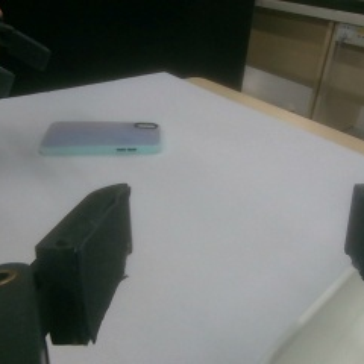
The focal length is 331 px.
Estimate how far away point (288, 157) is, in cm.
43.2
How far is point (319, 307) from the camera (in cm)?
13.0
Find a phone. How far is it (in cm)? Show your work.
Position in the image: (100, 138)
Edge pixels: (43, 138), (160, 138)
Apparent size = 160 − 43 = 117 px
Physical size ≈ 14.5 cm
Distance from the camera = focal length × physical size / apparent size = 331 × 14.5 / 117 = 41.0 cm
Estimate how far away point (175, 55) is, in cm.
158.0
